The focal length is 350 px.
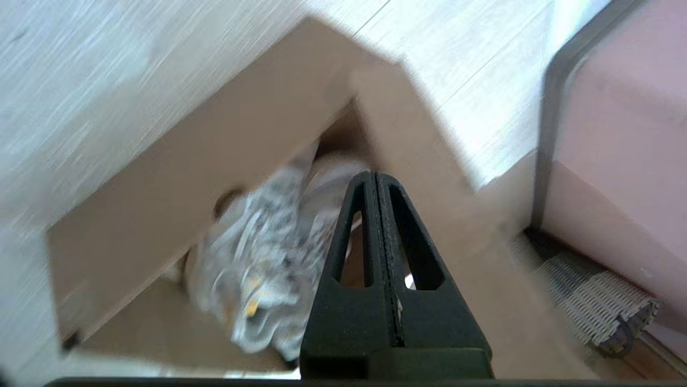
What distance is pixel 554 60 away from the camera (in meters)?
0.578

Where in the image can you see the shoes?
(257,258)

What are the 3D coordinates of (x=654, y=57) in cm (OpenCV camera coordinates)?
(45.8, -20.9, 50.9)

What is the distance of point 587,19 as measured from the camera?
1.849ft

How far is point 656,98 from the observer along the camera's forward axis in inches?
19.20

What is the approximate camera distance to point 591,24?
564mm

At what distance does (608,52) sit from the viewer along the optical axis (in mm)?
543

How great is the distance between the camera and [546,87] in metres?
0.627

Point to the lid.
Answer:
[215,150]

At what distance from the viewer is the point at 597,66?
0.546m

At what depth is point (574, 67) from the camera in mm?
562
